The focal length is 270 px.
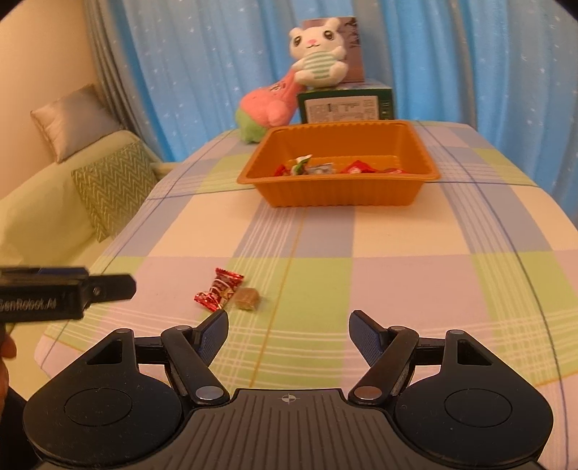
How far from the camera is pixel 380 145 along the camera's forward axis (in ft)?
1.518

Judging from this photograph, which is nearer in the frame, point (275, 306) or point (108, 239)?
point (275, 306)

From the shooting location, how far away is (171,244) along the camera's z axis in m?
0.387

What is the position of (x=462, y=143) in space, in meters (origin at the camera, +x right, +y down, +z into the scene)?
(0.414, -0.253, 0.507)

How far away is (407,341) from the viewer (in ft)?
0.269

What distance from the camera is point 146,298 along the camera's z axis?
30.6cm

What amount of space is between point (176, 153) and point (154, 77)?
1.502ft

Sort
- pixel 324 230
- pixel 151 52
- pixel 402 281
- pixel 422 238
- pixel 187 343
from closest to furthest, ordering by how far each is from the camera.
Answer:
pixel 187 343, pixel 402 281, pixel 422 238, pixel 324 230, pixel 151 52

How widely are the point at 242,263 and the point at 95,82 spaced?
172.9cm

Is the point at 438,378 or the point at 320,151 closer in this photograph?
the point at 438,378

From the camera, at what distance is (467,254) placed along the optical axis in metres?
0.270

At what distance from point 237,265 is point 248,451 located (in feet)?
0.961

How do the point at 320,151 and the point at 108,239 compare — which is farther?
the point at 108,239

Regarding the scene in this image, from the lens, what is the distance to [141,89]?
111.3 centimetres

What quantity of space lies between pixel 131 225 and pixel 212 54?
33.95 inches

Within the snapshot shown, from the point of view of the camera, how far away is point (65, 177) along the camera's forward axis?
2.982 feet

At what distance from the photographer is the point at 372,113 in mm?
500

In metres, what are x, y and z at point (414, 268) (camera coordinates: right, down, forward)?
(0.139, 0.020, 0.273)

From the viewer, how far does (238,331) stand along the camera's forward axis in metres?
0.254

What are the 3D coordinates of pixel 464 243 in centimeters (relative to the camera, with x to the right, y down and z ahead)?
(21.9, -0.8, 28.4)

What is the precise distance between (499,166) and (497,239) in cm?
25.9

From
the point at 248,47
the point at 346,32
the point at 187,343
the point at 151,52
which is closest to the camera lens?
the point at 187,343

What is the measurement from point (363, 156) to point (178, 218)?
358 mm
